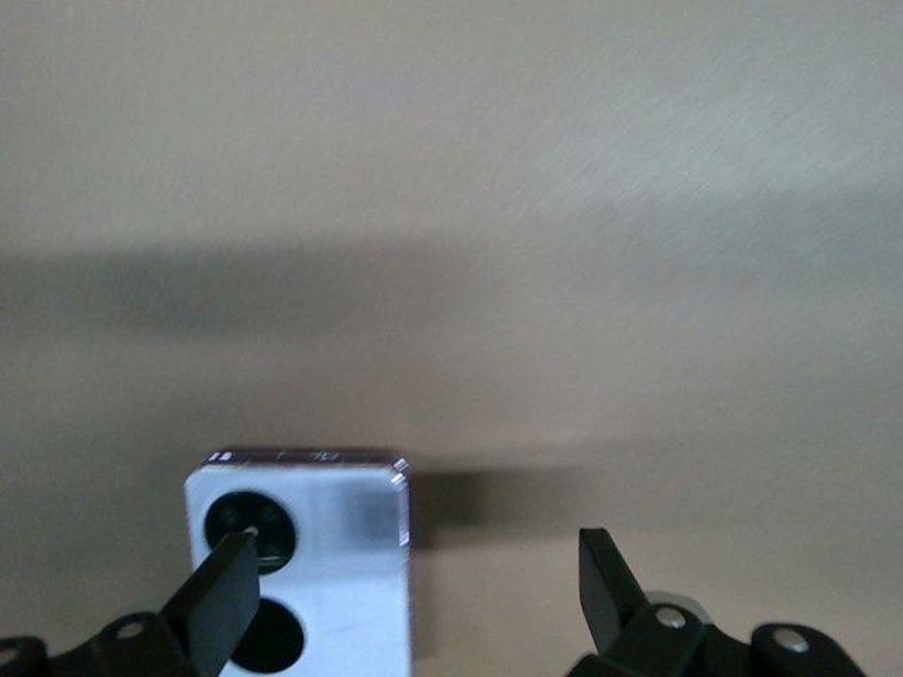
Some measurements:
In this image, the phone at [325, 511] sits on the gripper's left.
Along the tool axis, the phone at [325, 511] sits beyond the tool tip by 17 millimeters.
